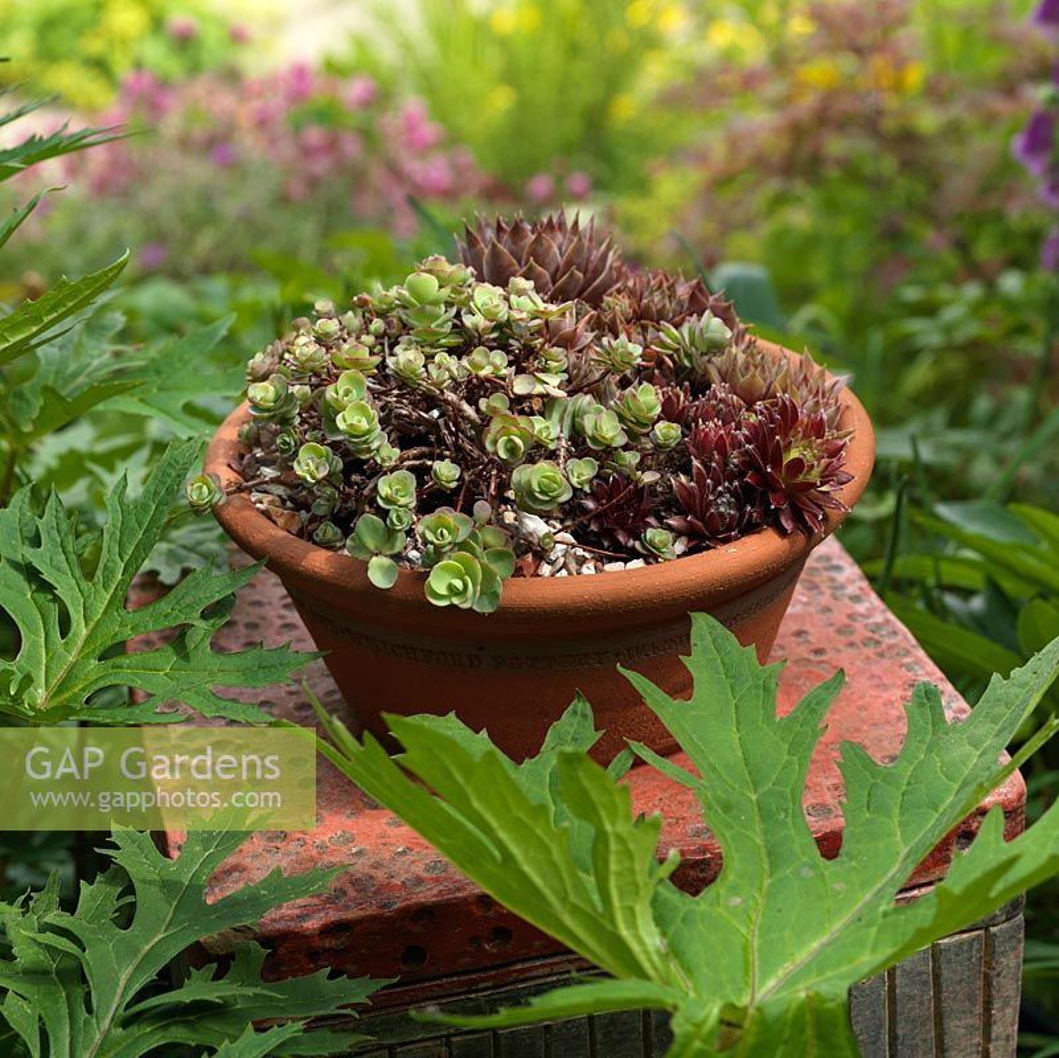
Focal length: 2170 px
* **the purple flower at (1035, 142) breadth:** 2.9 centimeters
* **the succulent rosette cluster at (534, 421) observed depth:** 93.6 centimeters
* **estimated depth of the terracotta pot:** 92.6 centimeters
